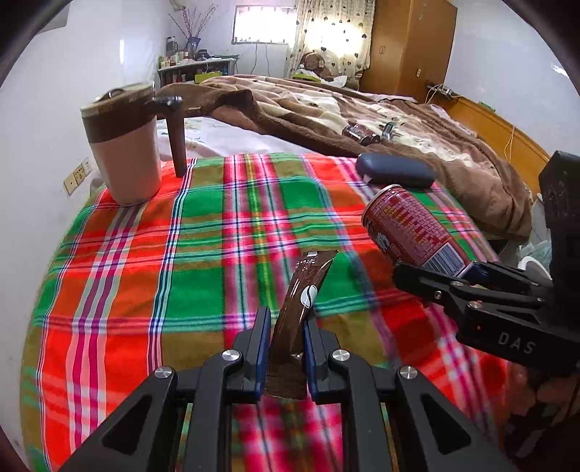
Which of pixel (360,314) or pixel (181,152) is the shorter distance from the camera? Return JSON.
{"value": "pixel (360,314)"}
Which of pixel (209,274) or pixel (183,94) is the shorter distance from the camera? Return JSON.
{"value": "pixel (209,274)"}
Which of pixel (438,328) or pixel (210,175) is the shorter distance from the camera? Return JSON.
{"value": "pixel (438,328)"}
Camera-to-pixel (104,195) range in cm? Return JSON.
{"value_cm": 21.6}
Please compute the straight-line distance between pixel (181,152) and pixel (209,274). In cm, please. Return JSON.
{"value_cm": 13.6}
